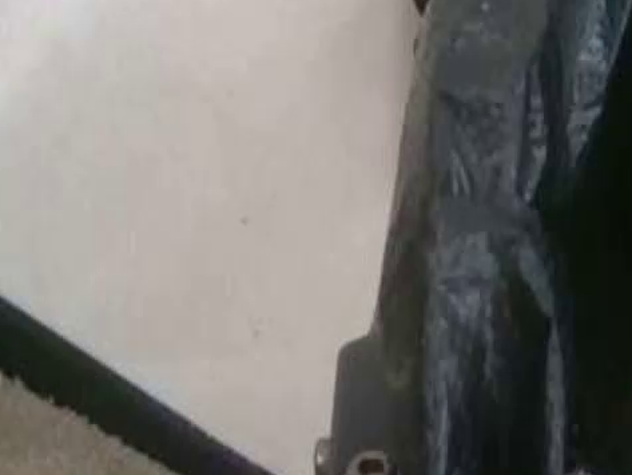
Between the surface at x=7, y=117 and the surface at x=297, y=345, the one closer to the camera is the surface at x=7, y=117.
Between the surface at x=381, y=165 and the surface at x=64, y=435, the one closer to the camera is the surface at x=381, y=165.
From where the picture was taken, the surface at x=16, y=67 is about 40.7 centimetres away.
Seen from the camera, the surface at x=197, y=8 lies at a depth of 37.0 centimetres.
The camera depth at the surface at x=99, y=10 is 37.9 centimetres.
From the surface at x=99, y=10 to the surface at x=7, y=117 it is 9.6 centimetres.
The distance separating the surface at x=64, y=435 and the surface at x=197, y=8 is roughly 32.0 centimetres.
